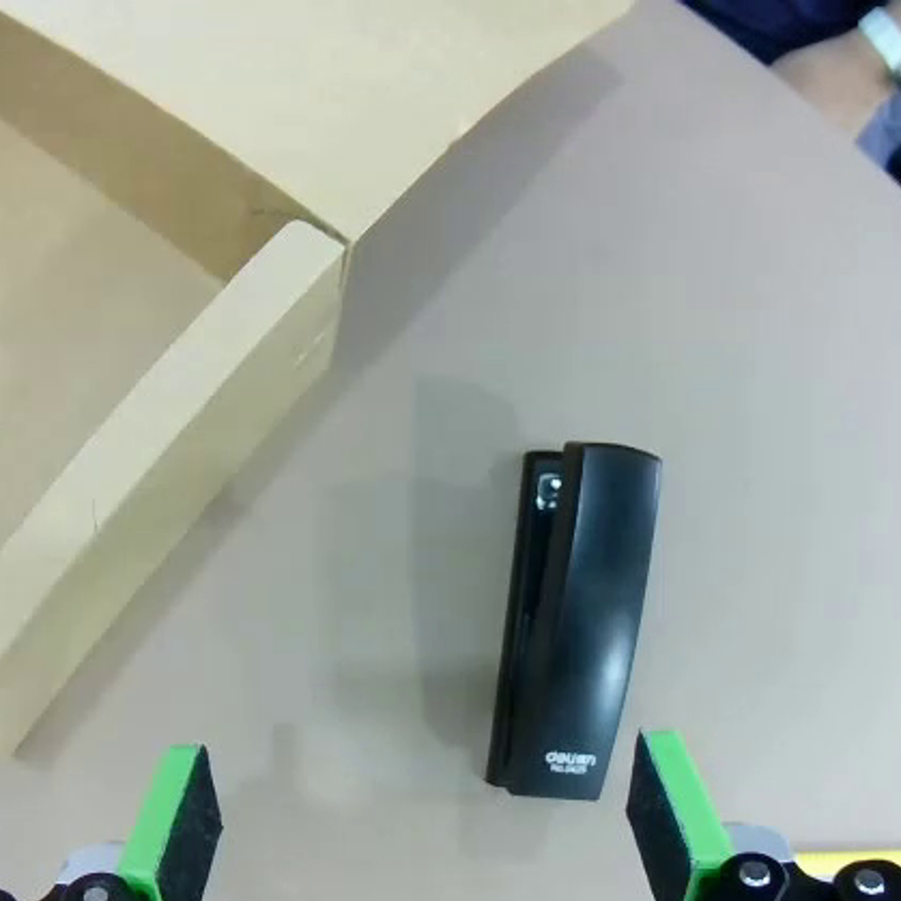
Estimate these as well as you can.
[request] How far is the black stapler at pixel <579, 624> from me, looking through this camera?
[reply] I'd say 227 mm.
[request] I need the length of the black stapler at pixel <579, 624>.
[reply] Looks like 109 mm.
